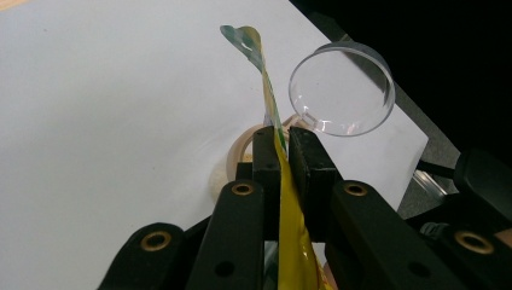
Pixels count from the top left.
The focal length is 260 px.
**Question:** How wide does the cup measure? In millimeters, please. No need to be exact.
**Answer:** About 77mm.

